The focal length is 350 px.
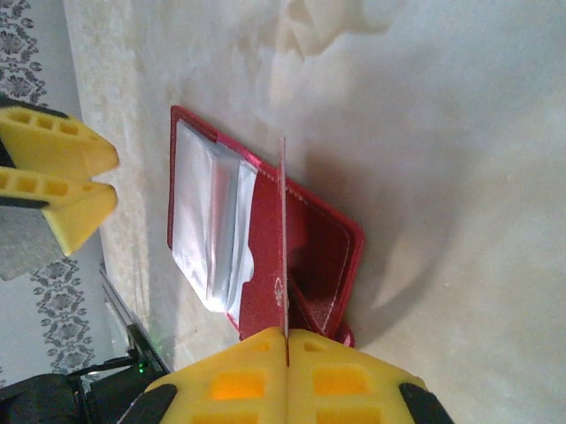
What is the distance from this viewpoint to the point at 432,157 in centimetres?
9.1

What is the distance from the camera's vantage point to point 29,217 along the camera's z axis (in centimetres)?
15.7

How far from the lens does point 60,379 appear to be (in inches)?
13.51

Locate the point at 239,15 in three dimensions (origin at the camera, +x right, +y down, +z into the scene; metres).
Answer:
(-0.019, -0.087, 0.149)

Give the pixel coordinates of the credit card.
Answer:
[284,221]

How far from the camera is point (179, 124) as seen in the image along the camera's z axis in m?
0.20

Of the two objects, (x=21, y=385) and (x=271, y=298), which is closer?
(x=271, y=298)

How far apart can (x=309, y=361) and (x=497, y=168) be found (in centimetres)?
6.1

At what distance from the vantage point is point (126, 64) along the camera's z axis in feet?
0.95

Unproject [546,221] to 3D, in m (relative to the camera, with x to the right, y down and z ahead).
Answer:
(0.056, 0.001, 0.073)

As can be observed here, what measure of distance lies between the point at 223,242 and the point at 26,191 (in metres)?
0.10

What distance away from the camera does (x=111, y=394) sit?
0.35m

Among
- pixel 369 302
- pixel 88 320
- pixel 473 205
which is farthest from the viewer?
pixel 88 320

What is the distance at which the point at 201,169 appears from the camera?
181 mm

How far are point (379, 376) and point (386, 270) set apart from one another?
0.05m

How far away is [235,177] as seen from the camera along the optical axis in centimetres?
16.3

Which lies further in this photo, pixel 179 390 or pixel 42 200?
pixel 42 200

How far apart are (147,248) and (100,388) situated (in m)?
0.15
